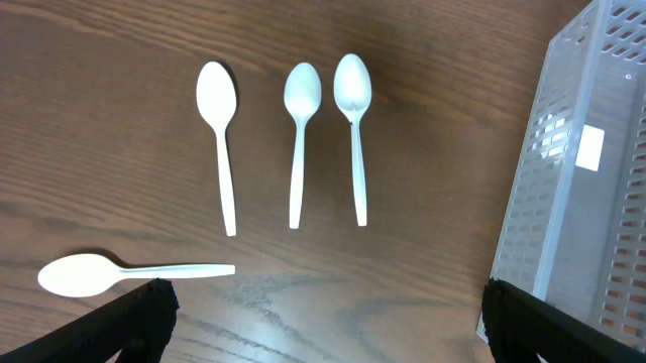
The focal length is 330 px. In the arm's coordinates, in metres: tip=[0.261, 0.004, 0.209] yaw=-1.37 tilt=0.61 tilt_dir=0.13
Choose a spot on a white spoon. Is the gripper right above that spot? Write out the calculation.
White spoon: pixel (79, 275)
Going straight down, the gripper lands at: (312, 253)
Gap right in the picture ≈ -0.215 m
Gap up in the picture ≈ -0.024 m
Picture right, in the arm's axes = (cos(yaw), sin(yaw)) = (cos(-1.37), sin(-1.37)) = (0.199, -0.980)
Picture up, in the arm's axes = (-sin(yaw), cos(yaw)) = (0.980, 0.199)
Move = gap right * picture right + gap up * picture up = -0.215 * (0.199, -0.980) + (-0.024) * (0.980, 0.199) = (-0.066, 0.206) m
New position = tip + move = (0.261, 0.004) + (-0.066, 0.206) = (0.195, 0.210) m
Distance to move = sqrt((-0.066)^2 + 0.206^2) = 0.216 m
Lined up (within 0.02 m)? 0.216 >= 0.02, so no
